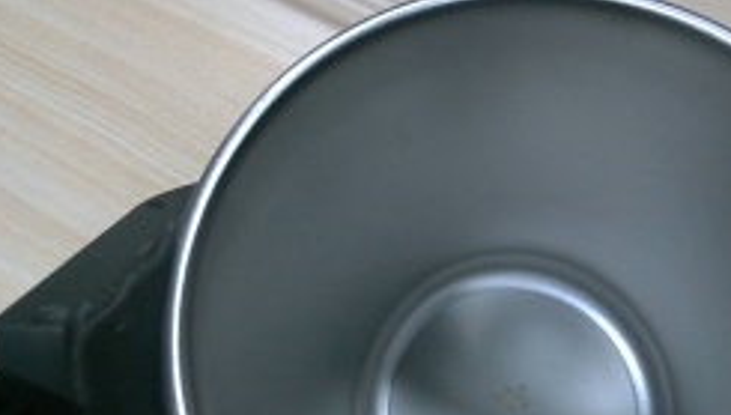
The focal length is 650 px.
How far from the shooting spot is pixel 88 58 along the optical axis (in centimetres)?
24.3

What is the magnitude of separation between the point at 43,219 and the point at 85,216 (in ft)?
0.043

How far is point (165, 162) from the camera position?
0.722 ft

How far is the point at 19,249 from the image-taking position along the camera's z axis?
216mm

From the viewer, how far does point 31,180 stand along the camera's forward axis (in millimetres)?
226

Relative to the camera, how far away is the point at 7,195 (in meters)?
0.225

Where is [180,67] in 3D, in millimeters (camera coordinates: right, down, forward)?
(-63, -49, 235)

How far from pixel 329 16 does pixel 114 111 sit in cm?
7.9

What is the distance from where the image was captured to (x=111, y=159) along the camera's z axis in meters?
0.224

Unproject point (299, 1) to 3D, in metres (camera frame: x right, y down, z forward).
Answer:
(-0.023, -0.076, 0.240)

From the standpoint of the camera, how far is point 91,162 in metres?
0.225

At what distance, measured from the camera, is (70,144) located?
0.229 metres

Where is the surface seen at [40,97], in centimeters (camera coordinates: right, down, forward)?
(-10.9, -3.8, 23.9)

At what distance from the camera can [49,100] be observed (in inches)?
9.37
